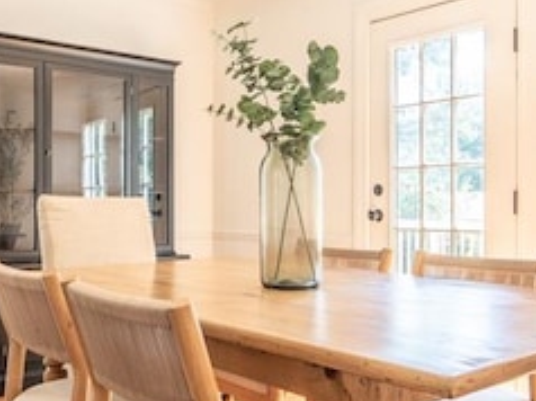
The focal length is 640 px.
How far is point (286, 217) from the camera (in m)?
1.677
